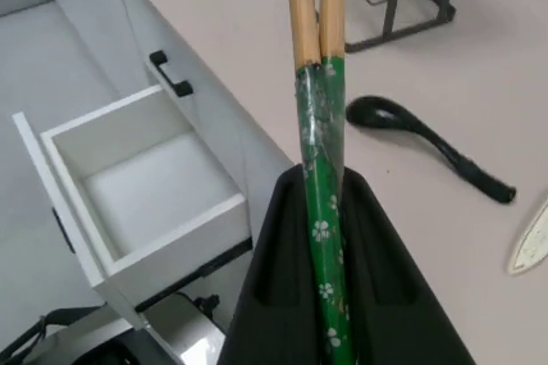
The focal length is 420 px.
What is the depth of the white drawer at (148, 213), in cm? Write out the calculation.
Real size ≈ 35.0 cm
Opposite edges: (81, 117), (190, 273)
Size in the image = √((190 − 81)² + (273 − 117)²) = 190 px
Distance = focal length × real size / size in the image = 420 × 35.0 / 190 = 77.4 cm
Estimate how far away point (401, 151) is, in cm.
38.0
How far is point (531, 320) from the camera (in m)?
0.300
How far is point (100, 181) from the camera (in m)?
0.856
